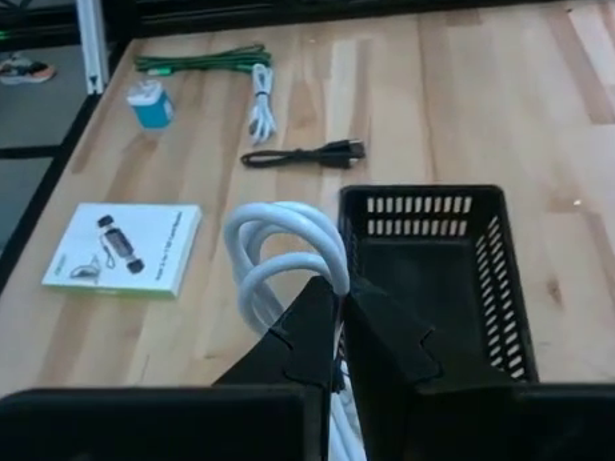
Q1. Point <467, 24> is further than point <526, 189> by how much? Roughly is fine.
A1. Roughly 13 cm

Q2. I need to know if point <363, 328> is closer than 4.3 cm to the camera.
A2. No

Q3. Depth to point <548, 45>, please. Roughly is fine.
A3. Roughly 45 cm

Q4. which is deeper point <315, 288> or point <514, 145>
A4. Point <514, 145>

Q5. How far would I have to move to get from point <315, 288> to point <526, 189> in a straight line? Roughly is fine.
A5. Roughly 32 cm

